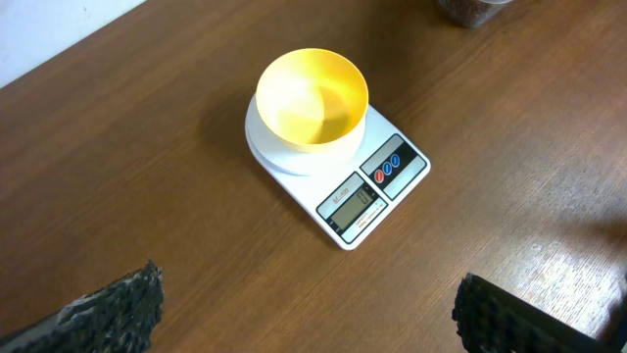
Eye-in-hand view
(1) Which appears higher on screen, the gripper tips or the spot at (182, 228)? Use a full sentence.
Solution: The spot at (182, 228) is higher in the image.
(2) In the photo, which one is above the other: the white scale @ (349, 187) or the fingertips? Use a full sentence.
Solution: The white scale @ (349, 187) appears above the fingertips in the photo.
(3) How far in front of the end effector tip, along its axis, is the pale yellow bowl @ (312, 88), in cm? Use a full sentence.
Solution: Depth-wise, along the approach, the pale yellow bowl lies in front of the fingers by 32.7 centimetres.
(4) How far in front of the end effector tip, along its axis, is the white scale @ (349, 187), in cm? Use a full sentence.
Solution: Depth-wise, along the approach, the white scale lies in front of the fingers by 25.9 centimetres.
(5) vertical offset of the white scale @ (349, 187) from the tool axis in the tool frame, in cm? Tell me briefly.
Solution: Shift 10.3 centimetres down.
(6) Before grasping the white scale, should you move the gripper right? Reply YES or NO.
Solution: YES
